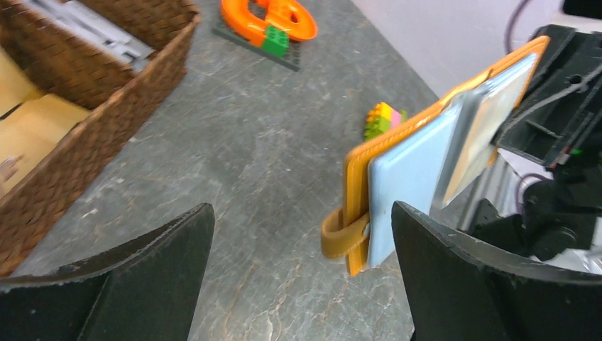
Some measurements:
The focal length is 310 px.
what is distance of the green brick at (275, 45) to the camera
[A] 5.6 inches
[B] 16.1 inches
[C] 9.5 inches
[B] 16.1 inches

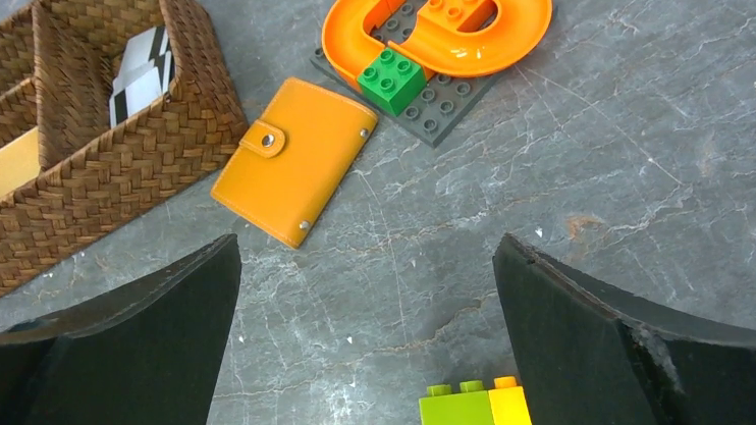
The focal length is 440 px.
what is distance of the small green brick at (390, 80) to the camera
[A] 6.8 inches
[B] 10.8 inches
[B] 10.8 inches

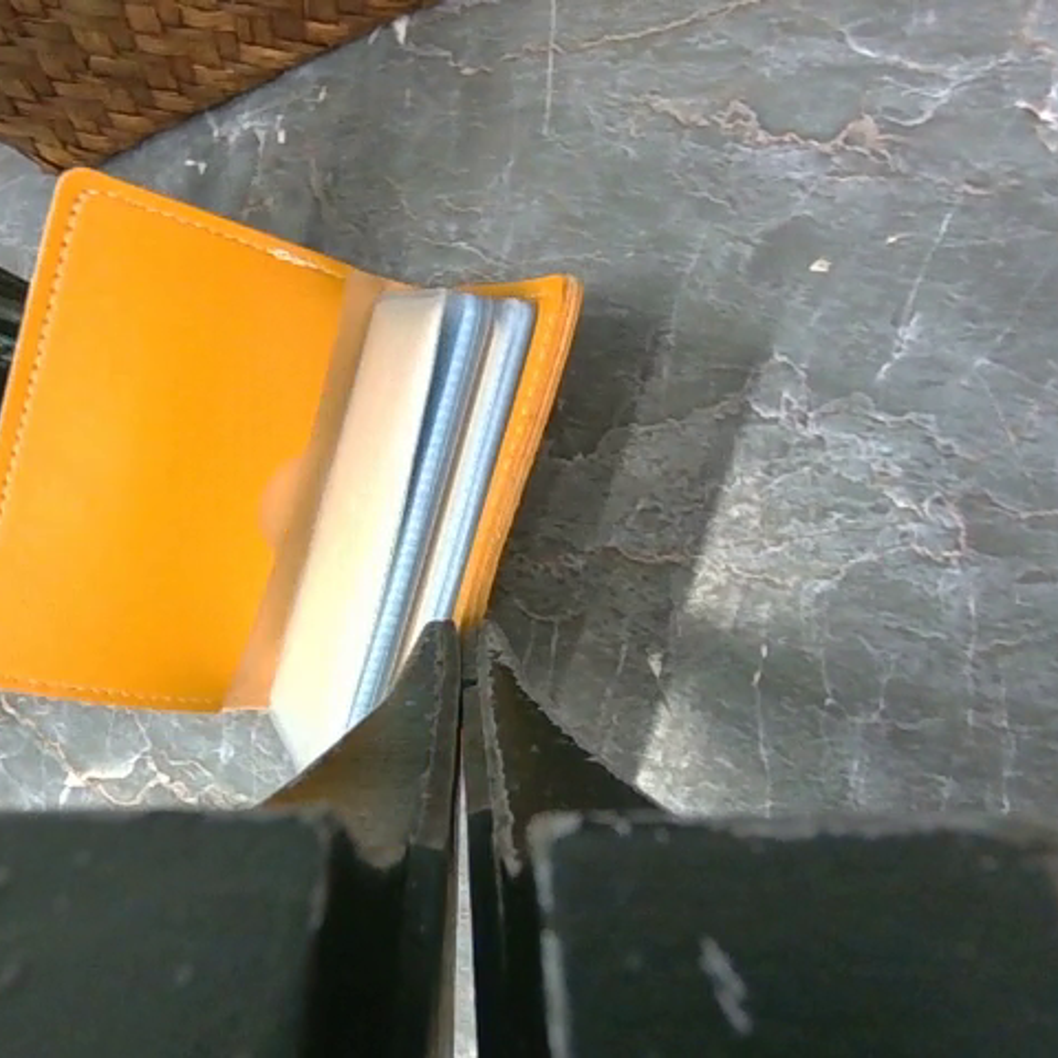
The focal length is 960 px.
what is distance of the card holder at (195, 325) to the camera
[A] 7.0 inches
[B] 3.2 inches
[A] 7.0 inches

